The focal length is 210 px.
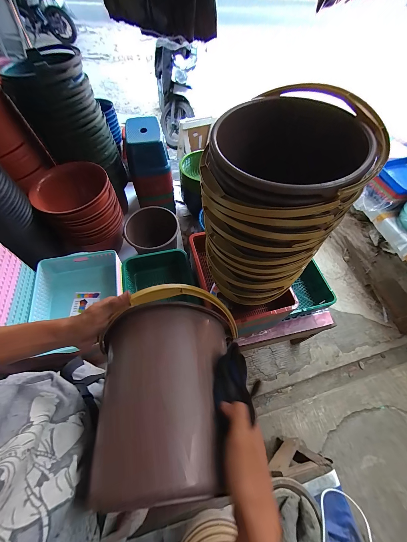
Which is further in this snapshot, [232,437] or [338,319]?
[338,319]

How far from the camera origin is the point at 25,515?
22.5 cm

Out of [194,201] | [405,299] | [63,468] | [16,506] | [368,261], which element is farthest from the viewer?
[368,261]

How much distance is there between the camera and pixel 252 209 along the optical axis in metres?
0.317

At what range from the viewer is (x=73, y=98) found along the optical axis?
2.362ft

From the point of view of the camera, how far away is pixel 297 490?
2.168 ft

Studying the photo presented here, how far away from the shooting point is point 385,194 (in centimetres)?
137.9

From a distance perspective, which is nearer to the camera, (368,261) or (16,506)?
(16,506)

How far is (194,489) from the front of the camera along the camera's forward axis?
0.756 feet

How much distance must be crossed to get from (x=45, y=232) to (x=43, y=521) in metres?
0.811

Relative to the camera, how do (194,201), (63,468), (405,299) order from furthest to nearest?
(405,299), (194,201), (63,468)

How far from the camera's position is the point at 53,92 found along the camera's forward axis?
0.678 metres

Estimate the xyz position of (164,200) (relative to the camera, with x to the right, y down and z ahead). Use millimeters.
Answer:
(-219, -396, 1194)

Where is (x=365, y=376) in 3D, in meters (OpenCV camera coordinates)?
(1.008, 0.657, 1.329)

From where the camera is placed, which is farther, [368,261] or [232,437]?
[368,261]

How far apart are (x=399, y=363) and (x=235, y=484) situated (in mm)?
1688

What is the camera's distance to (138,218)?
3.229 feet

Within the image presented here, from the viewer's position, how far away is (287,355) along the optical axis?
136.8 centimetres

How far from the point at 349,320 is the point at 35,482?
1.726 metres

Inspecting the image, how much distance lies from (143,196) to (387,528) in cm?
198.7

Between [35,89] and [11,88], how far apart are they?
8.8 cm

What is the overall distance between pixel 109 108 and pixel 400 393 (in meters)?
2.312

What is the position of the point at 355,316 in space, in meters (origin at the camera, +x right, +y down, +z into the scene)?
(1.053, 0.319, 1.487)
